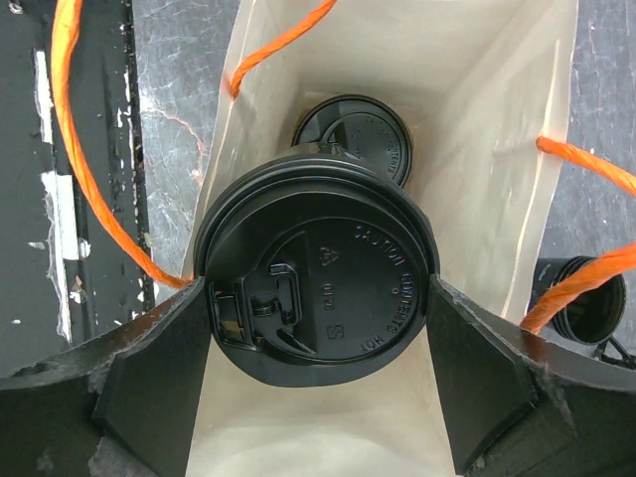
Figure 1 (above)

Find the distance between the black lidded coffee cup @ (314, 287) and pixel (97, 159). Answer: 29.6cm
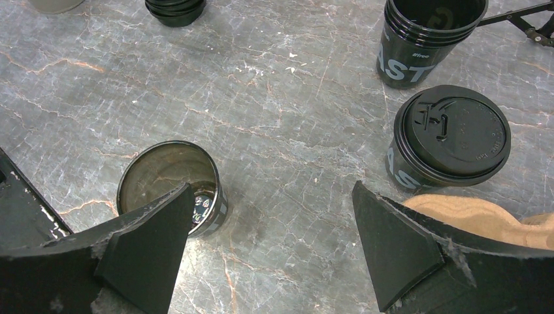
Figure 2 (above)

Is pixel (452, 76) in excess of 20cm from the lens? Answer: Yes
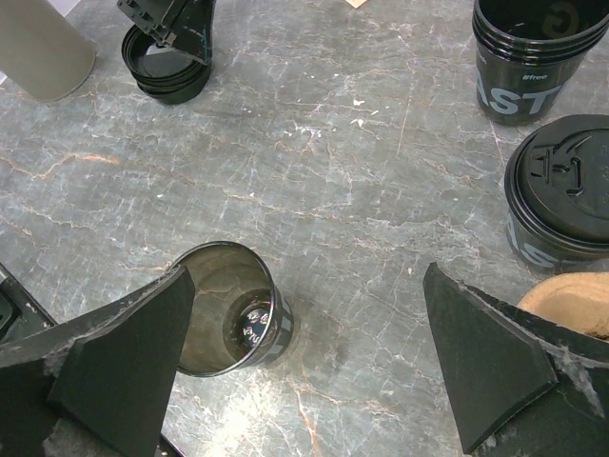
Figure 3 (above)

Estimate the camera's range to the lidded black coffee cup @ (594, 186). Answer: 22.7cm
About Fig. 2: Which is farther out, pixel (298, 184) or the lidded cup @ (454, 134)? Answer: Pixel (298, 184)
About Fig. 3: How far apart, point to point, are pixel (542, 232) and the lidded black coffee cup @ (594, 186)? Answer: 3.8cm
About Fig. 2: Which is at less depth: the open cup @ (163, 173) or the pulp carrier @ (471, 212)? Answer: The pulp carrier
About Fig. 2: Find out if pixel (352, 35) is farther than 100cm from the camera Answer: No
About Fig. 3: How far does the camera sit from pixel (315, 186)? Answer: 39.2cm
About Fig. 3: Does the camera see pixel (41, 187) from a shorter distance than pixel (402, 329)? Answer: No
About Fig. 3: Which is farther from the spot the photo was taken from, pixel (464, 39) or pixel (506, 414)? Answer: Pixel (464, 39)
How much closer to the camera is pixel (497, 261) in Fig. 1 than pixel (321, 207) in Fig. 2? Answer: 6.6cm
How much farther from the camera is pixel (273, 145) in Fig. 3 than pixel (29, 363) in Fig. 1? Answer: 7.5cm
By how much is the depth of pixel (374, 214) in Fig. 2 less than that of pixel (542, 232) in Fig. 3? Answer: 11.5cm
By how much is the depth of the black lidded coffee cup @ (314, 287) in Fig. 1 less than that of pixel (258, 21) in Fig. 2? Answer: 27.8cm
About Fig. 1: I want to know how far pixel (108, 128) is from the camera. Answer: 36.2cm
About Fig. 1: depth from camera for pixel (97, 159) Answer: 36.1cm
